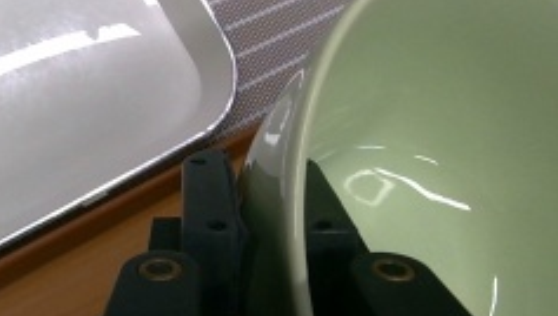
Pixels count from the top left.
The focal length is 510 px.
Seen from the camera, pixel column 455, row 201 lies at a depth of 15.4 centimeters.
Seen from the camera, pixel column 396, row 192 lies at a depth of 15.6 centimeters.
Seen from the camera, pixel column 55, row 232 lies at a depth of 14.7 centimeters.
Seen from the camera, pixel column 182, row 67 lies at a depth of 19.9 centimeters.
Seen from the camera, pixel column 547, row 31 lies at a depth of 12.0 centimeters.
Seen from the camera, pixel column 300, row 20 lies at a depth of 23.7 centimeters.
